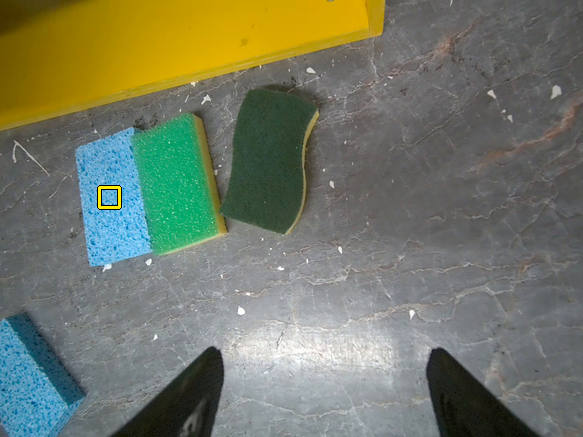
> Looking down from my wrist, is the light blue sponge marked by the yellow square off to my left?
yes
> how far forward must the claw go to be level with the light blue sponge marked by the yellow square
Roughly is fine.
174 mm
